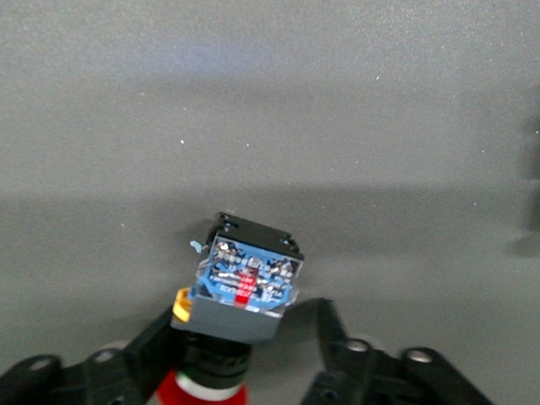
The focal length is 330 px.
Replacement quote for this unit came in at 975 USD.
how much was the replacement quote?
The replacement quote was 975 USD.
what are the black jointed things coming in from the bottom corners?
gripper fingers
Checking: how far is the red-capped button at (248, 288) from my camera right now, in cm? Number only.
11.1
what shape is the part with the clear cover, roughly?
It's boxy, roughly like a small block.
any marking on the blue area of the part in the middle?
a red stripe
